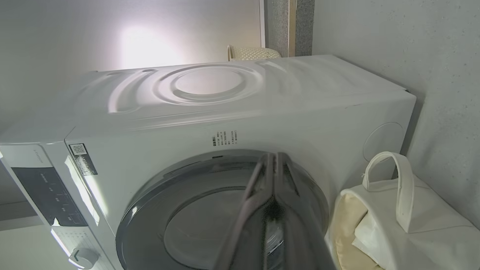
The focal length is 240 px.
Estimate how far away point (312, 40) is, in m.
1.09
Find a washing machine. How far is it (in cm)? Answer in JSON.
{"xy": [129, 159], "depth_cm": 43.3}
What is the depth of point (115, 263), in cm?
53.8
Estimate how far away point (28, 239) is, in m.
1.21
